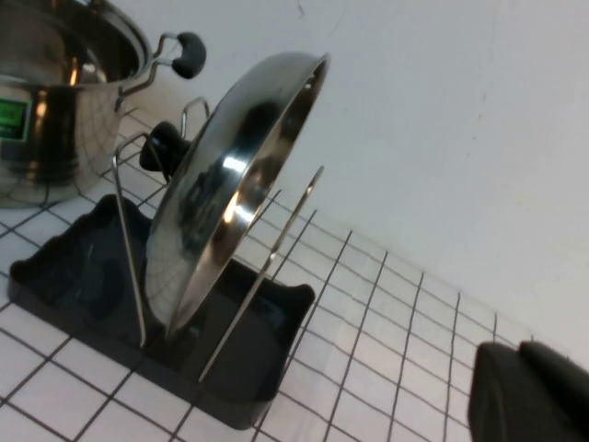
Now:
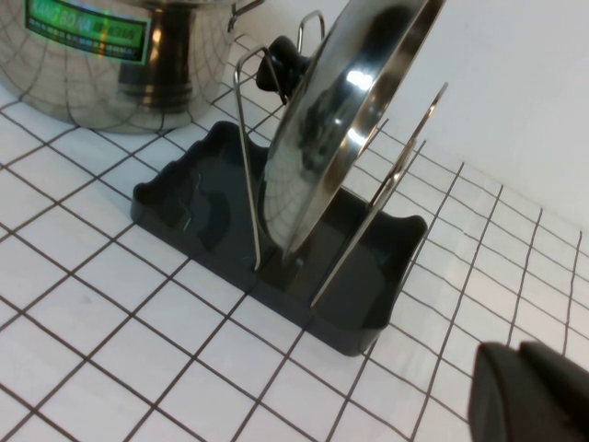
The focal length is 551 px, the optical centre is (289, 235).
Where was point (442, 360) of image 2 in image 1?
[332, 426]
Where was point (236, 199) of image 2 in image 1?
[124, 272]
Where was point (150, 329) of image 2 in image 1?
[24, 415]
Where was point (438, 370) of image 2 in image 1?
[328, 437]
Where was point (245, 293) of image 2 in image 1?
[130, 370]
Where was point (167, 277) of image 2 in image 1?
[45, 358]
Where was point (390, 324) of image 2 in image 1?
[281, 393]
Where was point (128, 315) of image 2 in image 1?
[1, 401]
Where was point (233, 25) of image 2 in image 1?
[120, 104]
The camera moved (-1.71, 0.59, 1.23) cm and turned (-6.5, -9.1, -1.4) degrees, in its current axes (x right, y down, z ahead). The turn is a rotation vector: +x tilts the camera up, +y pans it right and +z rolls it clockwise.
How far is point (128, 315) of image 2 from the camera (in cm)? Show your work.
In image 1: (1, 401)
Lens distortion: small
With the camera's turn undone = (1, 401) rotated by (6.5, 9.1, 1.4) degrees = (108, 321)
Shift in x = 108 - 128 = -20 px
Pixels from centre = 108 - 289 = -181 px
Depth = (focal length · move right - pixels from centre · move ahead) / shift = (551 · (-1.71) - (-181) · 1.23) / (-20) = (-942.21 - (-222.63)) / (-20) = -719.58 / (-20) = 36.0 cm
